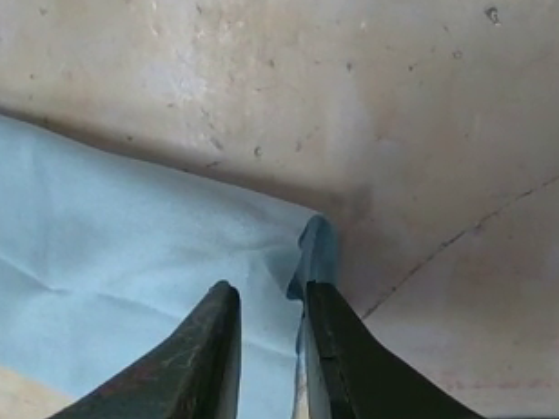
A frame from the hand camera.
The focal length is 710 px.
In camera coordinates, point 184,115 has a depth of 153 millimetres.
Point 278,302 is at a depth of 154 millimetres.
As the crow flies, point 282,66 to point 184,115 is 26 millimetres.
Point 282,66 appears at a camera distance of 139 millimetres.
